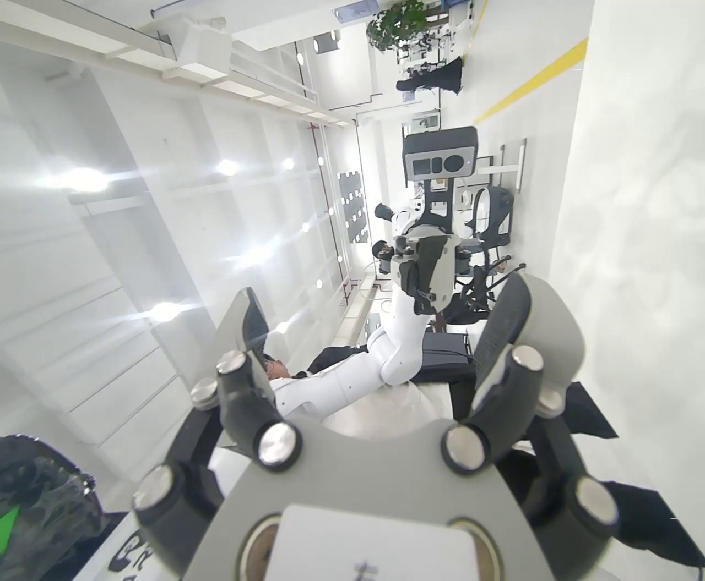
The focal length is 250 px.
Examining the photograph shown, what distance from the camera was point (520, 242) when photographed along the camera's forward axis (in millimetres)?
2494

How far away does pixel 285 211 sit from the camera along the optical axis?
5635 mm

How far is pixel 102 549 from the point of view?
264 millimetres

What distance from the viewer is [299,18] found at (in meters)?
4.12

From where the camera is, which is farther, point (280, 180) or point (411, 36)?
point (280, 180)

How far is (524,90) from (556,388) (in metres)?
3.10

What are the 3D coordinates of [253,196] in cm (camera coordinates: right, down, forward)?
(-244.7, -153.6, 495.2)

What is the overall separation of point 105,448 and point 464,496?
16.414 ft

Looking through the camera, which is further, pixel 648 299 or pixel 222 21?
pixel 222 21

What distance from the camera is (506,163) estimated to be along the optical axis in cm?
281.5

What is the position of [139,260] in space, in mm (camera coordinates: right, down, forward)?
(-3267, -157, 3414)

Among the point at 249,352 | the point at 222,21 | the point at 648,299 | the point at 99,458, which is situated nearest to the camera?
the point at 249,352

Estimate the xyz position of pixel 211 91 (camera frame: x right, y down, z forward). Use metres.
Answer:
(-2.936, -3.270, 4.446)

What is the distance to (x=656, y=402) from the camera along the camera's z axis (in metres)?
0.25

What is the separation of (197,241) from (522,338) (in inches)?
194.54

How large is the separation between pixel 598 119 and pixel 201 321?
4.97 metres

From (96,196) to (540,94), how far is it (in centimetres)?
501.5

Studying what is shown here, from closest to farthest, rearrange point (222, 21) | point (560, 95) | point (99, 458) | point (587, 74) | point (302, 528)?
1. point (302, 528)
2. point (587, 74)
3. point (560, 95)
4. point (99, 458)
5. point (222, 21)

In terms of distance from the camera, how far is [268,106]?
18.004 ft

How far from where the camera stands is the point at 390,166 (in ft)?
22.12

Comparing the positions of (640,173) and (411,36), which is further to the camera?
(411,36)

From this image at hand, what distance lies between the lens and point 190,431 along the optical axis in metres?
0.07

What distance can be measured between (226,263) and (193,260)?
1.698ft
